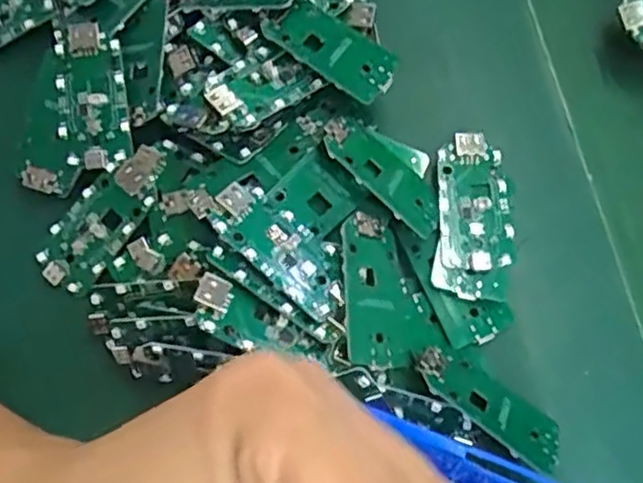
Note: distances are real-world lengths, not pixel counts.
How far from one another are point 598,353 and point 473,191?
0.09 metres

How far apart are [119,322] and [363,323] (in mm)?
98

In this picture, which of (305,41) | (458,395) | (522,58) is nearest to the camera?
(458,395)

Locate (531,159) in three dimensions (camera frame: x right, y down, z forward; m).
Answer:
(0.096, -0.038, 0.303)

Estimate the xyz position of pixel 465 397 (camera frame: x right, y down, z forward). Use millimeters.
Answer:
(55, 60, 254)

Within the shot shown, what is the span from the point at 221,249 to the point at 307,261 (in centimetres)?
3.4

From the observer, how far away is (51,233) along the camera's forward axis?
0.980 feet

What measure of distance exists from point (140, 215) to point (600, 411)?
21.4cm

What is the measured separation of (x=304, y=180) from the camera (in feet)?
0.91

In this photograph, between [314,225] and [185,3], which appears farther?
[185,3]

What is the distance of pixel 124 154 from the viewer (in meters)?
0.30

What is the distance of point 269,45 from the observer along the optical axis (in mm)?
292

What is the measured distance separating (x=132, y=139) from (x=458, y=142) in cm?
14.7

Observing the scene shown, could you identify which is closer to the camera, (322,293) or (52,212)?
(322,293)

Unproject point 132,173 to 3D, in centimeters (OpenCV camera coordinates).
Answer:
(-8.3, -3.0, 29.3)

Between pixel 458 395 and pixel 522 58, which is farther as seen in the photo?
pixel 522 58

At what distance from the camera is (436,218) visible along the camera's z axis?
0.29m

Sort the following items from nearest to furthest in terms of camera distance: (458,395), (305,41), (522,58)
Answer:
(458,395)
(305,41)
(522,58)

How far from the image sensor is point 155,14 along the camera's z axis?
0.31 meters

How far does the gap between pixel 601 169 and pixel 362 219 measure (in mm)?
124

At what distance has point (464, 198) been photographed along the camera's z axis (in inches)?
11.44

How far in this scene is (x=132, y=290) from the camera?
27.0 centimetres

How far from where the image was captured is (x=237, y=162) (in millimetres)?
286
